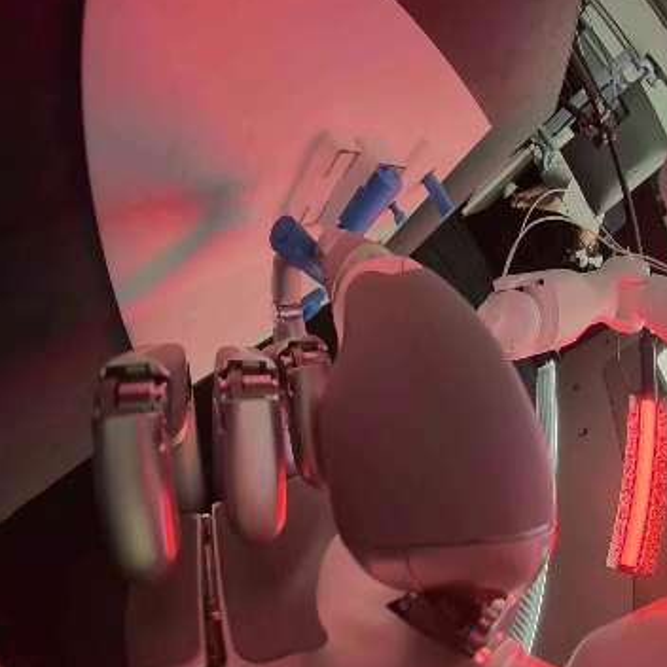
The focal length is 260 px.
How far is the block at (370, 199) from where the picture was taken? The range from the camera to the block at (370, 199) is 15.5 cm.
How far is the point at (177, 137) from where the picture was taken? The range from the camera to the point at (177, 137) is 7.0 cm.
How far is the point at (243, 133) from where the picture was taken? The range from the camera to the point at (243, 133) is 8.8 cm.
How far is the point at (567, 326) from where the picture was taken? The range from the camera to the point at (567, 326) is 30.1 cm.
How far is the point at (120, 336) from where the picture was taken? The range from the camera to the point at (120, 336) is 13.3 cm.
